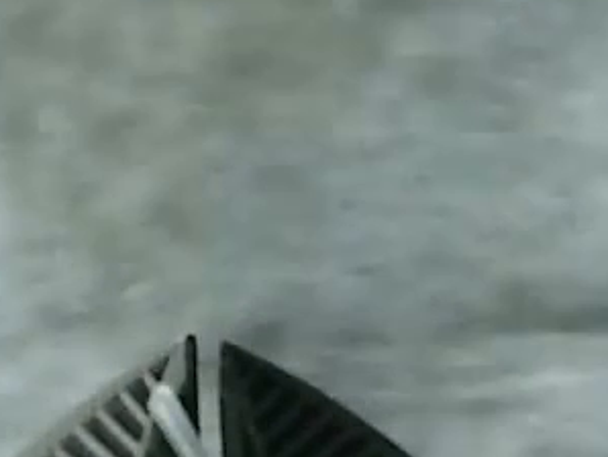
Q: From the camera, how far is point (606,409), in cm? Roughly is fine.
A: 13 cm.
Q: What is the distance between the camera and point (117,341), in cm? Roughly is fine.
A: 13 cm.
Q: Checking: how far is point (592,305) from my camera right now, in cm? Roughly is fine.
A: 12 cm.
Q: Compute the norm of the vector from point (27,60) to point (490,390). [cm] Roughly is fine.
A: 8 cm.
